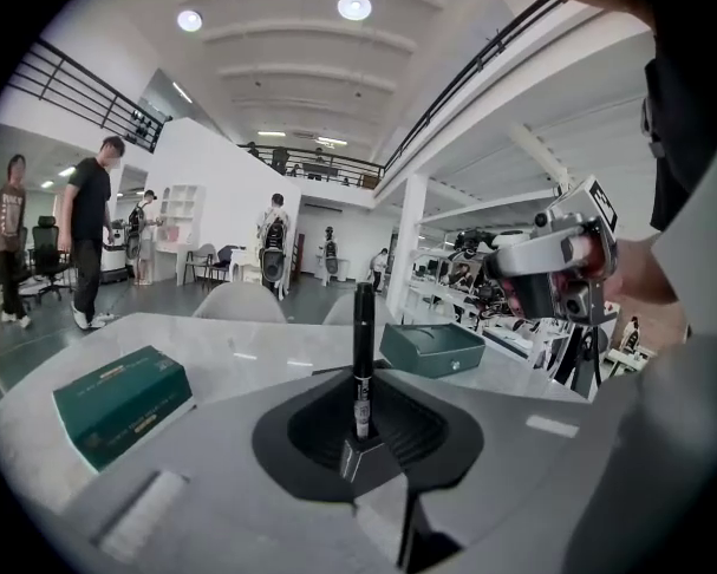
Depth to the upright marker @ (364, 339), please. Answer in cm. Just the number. 10.3
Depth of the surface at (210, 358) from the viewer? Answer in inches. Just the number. 11.5
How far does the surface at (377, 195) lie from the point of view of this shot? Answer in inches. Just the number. 176.8
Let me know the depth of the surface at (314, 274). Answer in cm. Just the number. 554.0
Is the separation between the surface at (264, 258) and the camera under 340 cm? Yes.
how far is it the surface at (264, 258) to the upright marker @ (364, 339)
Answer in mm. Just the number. 2666
